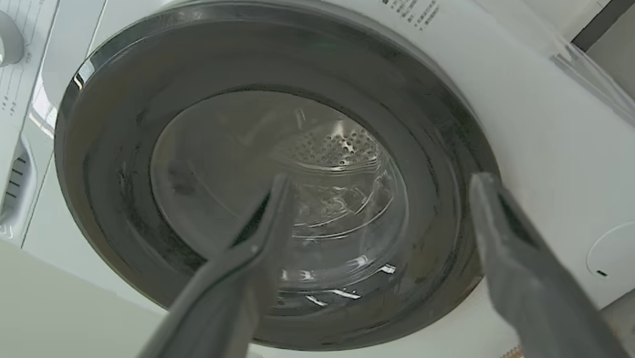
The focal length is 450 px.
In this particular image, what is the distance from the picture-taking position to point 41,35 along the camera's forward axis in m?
0.472

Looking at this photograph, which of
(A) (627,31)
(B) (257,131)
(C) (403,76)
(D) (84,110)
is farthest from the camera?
(A) (627,31)

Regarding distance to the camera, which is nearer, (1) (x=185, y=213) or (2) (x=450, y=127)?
(2) (x=450, y=127)

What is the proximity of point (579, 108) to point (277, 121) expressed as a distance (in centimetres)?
33.1

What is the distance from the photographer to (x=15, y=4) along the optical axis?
462mm

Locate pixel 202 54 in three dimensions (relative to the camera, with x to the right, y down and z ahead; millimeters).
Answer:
(-101, -109, 410)

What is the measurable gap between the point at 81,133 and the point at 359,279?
0.363m

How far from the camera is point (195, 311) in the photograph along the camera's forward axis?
0.084 metres

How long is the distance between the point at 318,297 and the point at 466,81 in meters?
0.365

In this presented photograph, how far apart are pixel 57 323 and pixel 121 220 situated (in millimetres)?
734

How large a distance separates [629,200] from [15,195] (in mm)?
740

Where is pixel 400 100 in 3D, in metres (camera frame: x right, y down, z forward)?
(0.073, -0.070, 0.403)

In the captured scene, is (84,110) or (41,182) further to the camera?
(41,182)

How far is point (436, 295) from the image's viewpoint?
0.553m

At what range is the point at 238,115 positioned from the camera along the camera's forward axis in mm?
538

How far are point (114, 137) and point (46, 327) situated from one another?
837 mm

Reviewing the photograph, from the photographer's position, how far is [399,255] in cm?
55.9

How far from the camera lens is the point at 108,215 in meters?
0.562

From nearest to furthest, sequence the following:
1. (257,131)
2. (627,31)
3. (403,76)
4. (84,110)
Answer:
1. (403,76)
2. (84,110)
3. (257,131)
4. (627,31)

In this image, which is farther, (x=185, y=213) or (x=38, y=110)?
(x=185, y=213)

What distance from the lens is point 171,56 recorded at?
0.415 meters

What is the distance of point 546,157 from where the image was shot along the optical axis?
458 mm

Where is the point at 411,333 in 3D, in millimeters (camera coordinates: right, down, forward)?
(125, 209, 611)
